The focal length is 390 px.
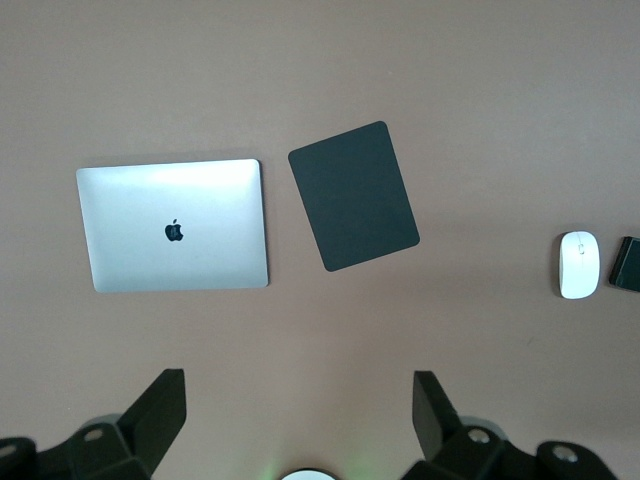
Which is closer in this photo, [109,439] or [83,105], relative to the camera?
[109,439]

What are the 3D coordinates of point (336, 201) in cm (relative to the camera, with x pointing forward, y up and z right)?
(63.3, 7.0, 2.2)

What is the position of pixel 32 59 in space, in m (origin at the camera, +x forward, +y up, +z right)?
(0.612, 0.294, -0.462)

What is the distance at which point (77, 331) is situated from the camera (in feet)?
2.268

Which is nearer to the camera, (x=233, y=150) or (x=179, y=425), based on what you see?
(x=179, y=425)

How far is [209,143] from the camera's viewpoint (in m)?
0.625

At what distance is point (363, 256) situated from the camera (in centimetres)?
64.9

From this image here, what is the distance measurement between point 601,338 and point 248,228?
2.072 feet

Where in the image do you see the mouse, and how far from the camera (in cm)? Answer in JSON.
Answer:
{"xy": [579, 264], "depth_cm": 61.8}

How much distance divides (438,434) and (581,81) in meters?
0.670

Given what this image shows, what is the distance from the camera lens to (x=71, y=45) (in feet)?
1.988

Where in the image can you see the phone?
(629, 264)

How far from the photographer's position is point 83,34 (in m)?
0.603

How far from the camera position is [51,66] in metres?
0.612

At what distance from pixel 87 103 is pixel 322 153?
388 mm

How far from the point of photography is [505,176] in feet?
2.031

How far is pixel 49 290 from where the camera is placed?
67.9 centimetres

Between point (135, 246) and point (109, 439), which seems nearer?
point (109, 439)

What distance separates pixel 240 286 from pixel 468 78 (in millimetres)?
494
